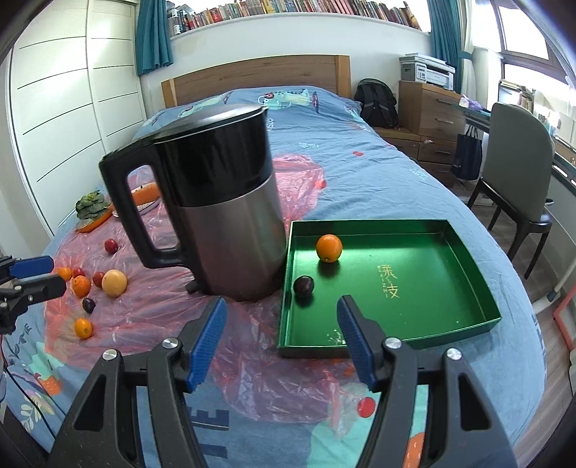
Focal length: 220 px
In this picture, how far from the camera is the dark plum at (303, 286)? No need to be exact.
11 inches

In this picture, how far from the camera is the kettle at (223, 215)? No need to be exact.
8 inches

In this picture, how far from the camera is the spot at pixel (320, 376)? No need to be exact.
8 inches

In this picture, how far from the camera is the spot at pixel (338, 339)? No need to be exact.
9 inches

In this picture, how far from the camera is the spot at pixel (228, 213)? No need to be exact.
8 inches

